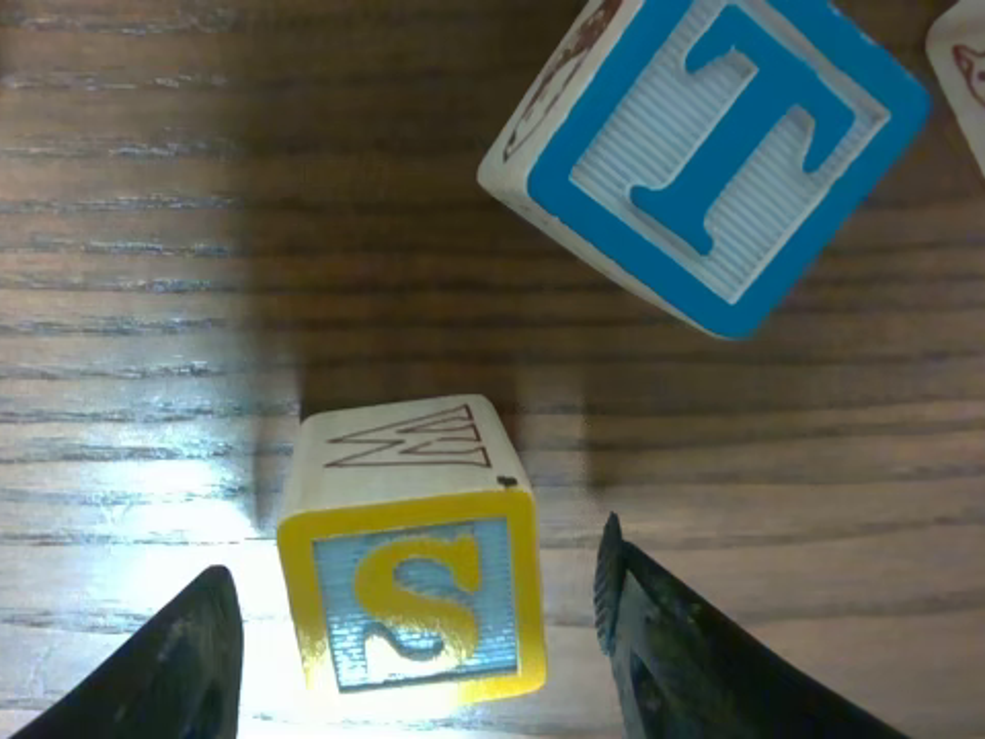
Q: Going by the picture alone, is the cube near (x=405, y=536) up or down from the blue letter? One word.
A: down
Q: Direction check: does moving the blue letter to the cube near (x=405, y=536) mean going left or right in the image?
A: left
Q: To line up with the block near (x=717, y=122), should the gripper sidestep left or right?
A: right
Q: To bring the cube near (x=405, y=536) over to the block near (x=717, y=122), does the robot need to move it down or up in the image?
A: up
